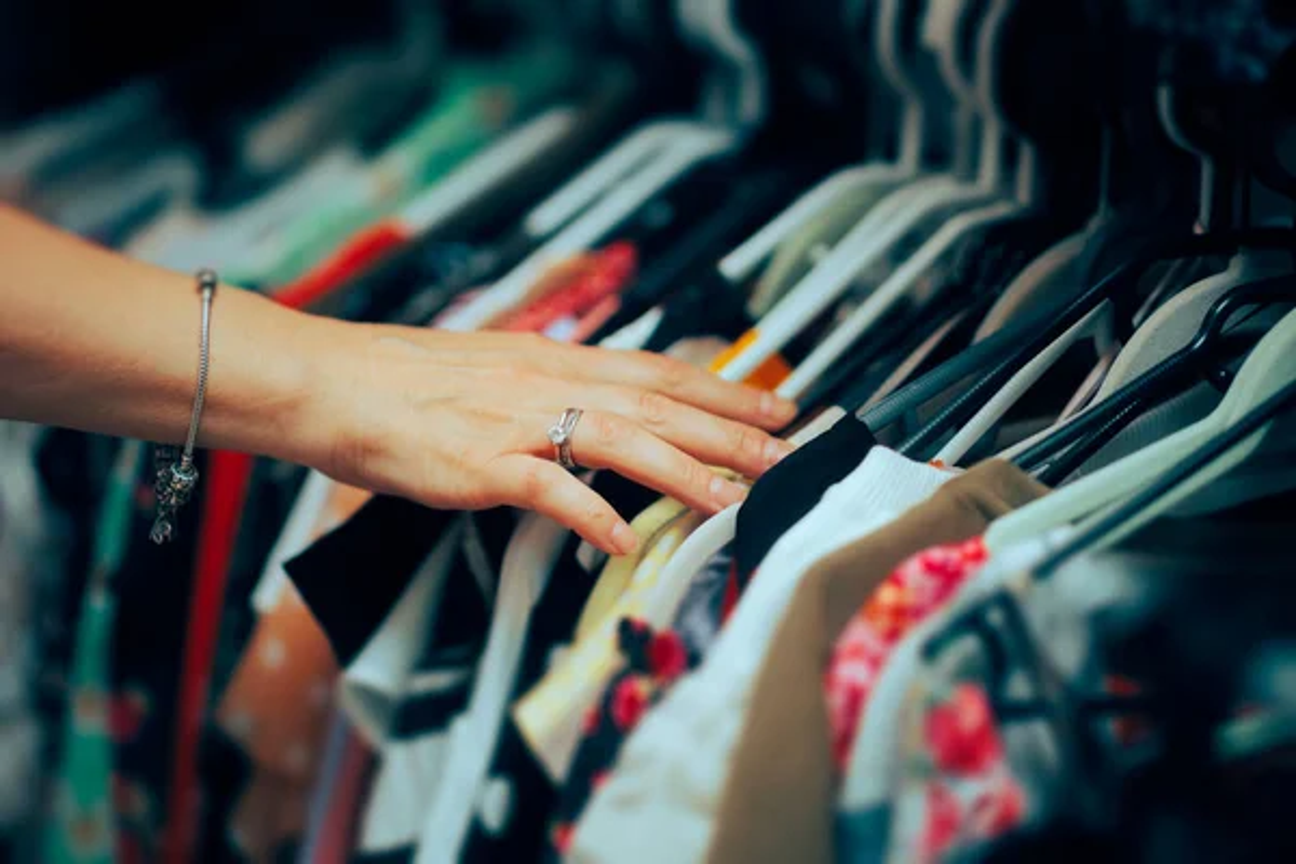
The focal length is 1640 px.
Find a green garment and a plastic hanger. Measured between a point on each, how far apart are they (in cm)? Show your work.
Green garment: at (413, 160), depth ≈ 89.4 cm
Plastic hanger: at (1176, 309), depth ≈ 59.2 cm
Difference across the image ≈ 33.5 cm
Depth difference = 89.4 - 59.2 = 30.2 cm
Total distance = √(difference across the image² + depth difference²) = √(33.5² + 30.2²) = 45.1 cm
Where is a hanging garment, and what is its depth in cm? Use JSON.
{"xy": [281, 707], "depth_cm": 70.5}
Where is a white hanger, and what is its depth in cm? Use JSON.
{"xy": [1083, 327], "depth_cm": 61.3}
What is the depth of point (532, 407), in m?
0.614
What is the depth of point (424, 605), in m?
0.639
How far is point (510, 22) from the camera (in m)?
1.036
